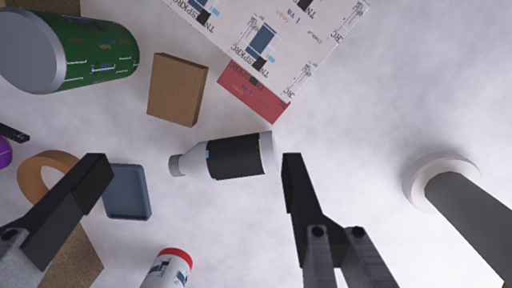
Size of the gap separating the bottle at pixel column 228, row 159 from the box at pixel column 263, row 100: 0.6 cm
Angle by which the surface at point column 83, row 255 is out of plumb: 0 degrees
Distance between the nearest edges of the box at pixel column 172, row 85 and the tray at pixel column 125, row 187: 9.3 cm
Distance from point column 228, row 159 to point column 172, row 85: 11.1 cm
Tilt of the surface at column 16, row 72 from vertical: 90 degrees
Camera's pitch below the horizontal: 67 degrees
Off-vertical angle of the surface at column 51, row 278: 90 degrees
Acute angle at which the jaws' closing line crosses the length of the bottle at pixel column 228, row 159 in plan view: 12 degrees
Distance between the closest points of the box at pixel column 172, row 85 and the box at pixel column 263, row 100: 1.6 cm
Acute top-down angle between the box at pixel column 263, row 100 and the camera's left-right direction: 37 degrees
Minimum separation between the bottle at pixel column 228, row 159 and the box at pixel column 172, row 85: 2.1 cm
